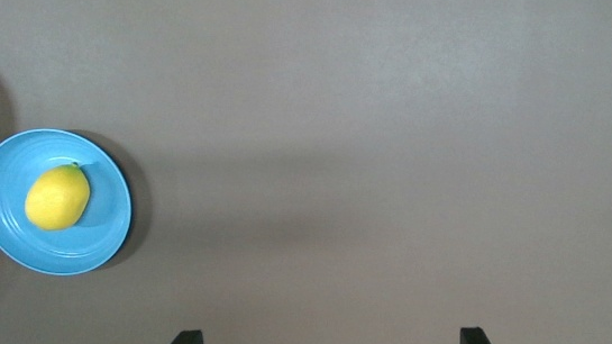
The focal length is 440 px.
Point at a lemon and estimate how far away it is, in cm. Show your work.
Pixel: (58, 196)
Opposite edges: (44, 172), (70, 224)
Apparent size = √((70 − 44)² + (224 − 172)²) = 58 px
Physical size ≈ 7.2 cm
Depth = focal length × physical size ÷ apparent size = 440 × 7.2 ÷ 58 = 54.6 cm
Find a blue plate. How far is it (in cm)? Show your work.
Pixel: (81, 247)
Opposite edges: (65, 132), (65, 274)
Apparent size = 274 − 132 = 142 px
Physical size ≈ 19.5 cm
Depth = focal length × physical size ÷ apparent size = 440 × 19.5 ÷ 142 = 60.4 cm
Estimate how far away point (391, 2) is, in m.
0.553
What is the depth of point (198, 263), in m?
0.613
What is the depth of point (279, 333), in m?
0.633
